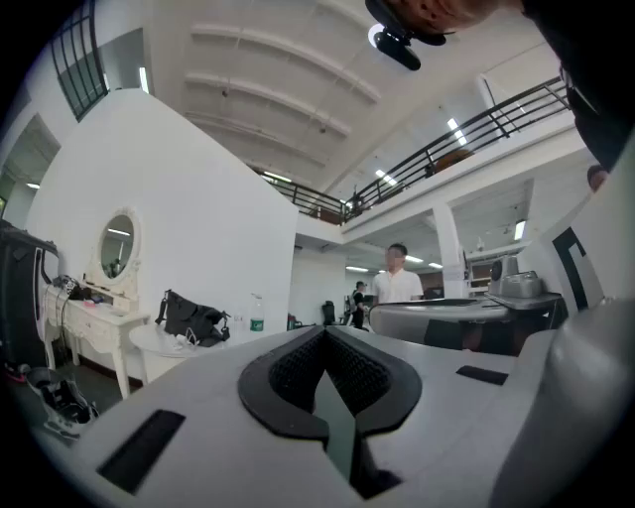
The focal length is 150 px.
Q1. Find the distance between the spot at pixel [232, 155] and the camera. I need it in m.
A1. 1.4 meters.

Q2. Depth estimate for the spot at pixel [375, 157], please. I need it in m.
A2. 3.9 meters.

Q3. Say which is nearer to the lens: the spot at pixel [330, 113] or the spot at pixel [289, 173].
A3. The spot at pixel [330, 113].

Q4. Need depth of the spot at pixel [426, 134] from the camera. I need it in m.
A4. 2.8 meters.

